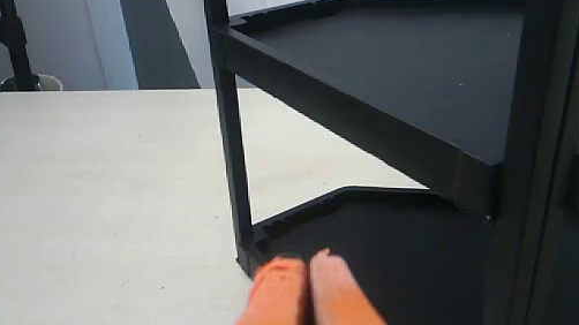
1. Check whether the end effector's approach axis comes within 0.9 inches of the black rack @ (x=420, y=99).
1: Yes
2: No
2: No
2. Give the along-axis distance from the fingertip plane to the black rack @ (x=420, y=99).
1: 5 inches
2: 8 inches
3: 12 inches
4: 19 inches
1: 5 inches
